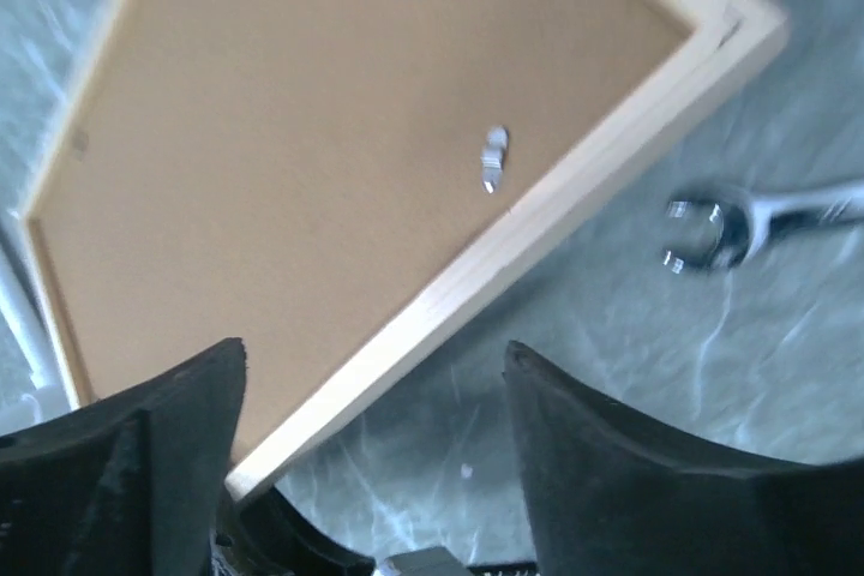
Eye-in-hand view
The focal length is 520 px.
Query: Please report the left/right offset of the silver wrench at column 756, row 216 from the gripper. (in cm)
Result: Right 17.7 centimetres.
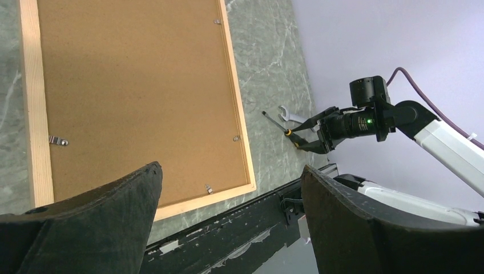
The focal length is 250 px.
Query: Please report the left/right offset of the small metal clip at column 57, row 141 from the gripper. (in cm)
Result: Left 19.7 centimetres.
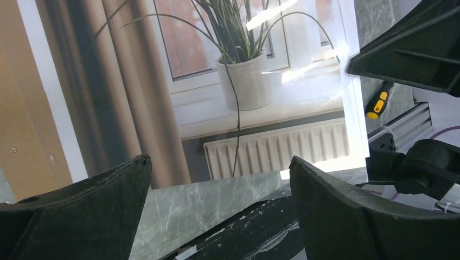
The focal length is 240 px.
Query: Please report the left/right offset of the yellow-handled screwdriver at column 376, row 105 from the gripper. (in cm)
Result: Right 29.7 centimetres.
